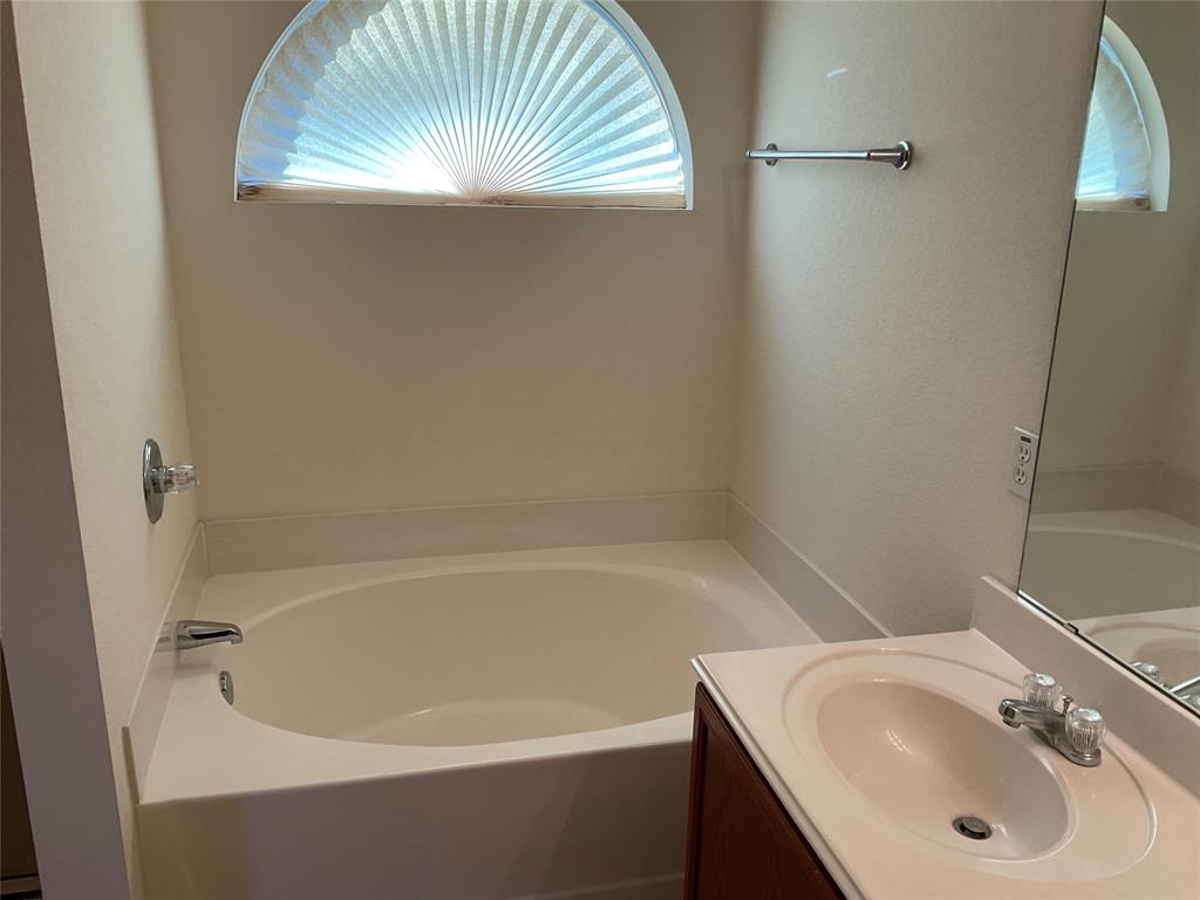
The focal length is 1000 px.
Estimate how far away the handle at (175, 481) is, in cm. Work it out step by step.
Edges: (152, 480), (197, 477)
Physical span ≈ 9.5 cm
Apparent span = √((197 − 152)² + (480 − 477)²) = 45 px
Depth = focal length × physical span / apparent span = 1000 × 9.5 / 45 = 211.1 cm
